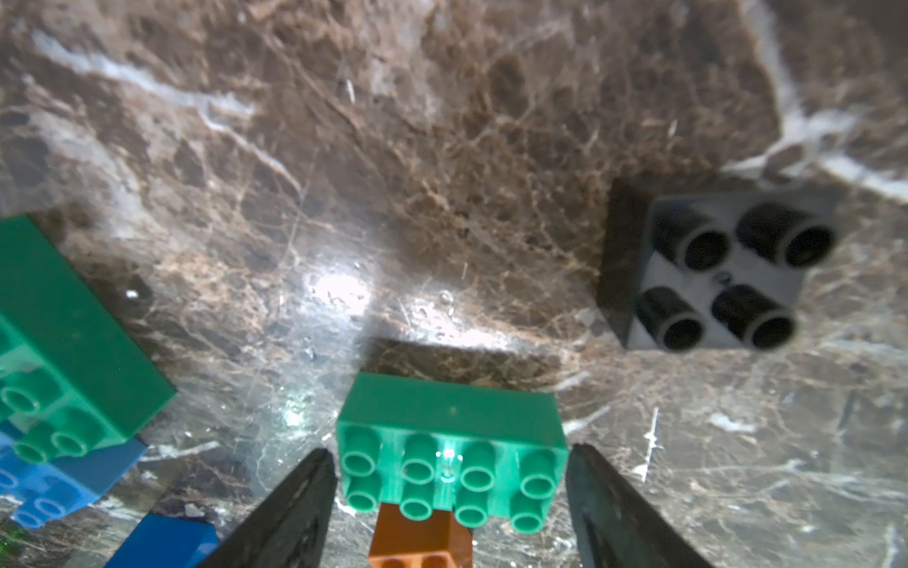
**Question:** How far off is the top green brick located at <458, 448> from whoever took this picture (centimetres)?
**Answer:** around 8.8 cm

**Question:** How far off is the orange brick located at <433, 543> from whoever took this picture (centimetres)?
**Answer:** around 11.4 cm

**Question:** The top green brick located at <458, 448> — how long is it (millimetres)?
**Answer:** around 63 mm

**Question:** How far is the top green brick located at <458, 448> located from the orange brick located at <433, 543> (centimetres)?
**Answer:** around 5.2 cm

